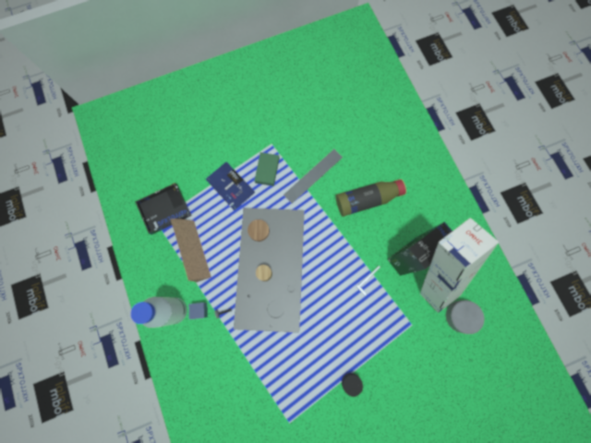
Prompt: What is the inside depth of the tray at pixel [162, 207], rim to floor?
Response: Around 14 mm.

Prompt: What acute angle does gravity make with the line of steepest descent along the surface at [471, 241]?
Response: Around 71 degrees.

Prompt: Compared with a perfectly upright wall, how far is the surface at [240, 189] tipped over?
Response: Around 90 degrees.

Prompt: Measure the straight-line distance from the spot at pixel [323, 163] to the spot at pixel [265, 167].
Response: Around 111 mm.

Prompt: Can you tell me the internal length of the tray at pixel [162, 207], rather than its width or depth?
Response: Around 76 mm.

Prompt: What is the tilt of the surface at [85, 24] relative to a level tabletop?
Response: Around 90 degrees.

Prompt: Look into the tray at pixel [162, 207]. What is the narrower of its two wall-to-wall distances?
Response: Around 63 mm.

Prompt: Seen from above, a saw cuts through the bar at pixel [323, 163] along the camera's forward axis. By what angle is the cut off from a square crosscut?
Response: Around 43 degrees.

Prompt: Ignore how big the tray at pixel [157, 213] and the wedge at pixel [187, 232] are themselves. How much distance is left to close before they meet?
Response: Around 7 mm.

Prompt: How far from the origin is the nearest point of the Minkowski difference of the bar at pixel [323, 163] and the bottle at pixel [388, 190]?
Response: Around 49 mm.

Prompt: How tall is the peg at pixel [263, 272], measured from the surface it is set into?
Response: Around 31 mm.

